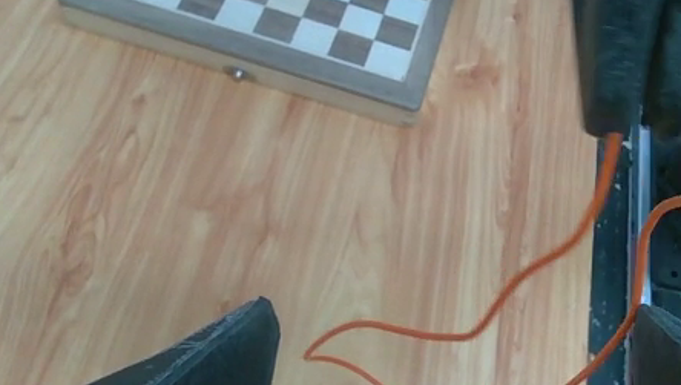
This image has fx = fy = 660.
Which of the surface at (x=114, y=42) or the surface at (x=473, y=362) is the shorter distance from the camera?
The surface at (x=473, y=362).
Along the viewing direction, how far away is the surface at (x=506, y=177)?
531 millimeters.
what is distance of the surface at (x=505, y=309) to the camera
475 millimeters.
